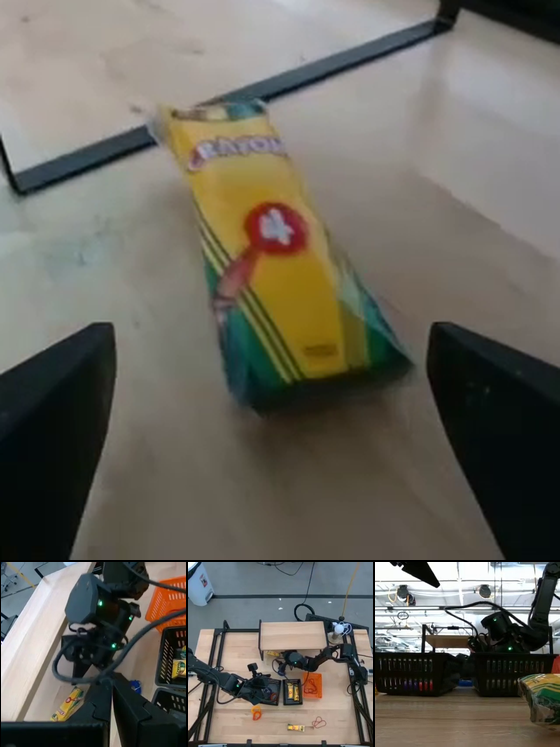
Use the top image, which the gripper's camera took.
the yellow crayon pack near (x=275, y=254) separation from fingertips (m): 0.020
